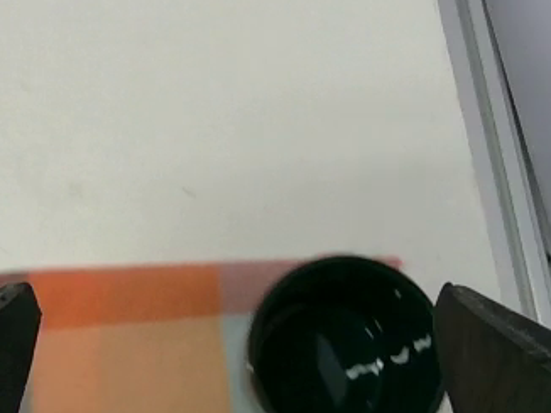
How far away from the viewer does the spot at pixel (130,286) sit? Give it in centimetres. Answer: 37 centimetres
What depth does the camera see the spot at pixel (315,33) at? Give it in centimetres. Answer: 44 centimetres
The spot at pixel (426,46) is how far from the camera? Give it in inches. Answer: 18 inches
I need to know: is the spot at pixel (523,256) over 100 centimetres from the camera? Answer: no
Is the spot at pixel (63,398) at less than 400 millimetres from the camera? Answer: yes
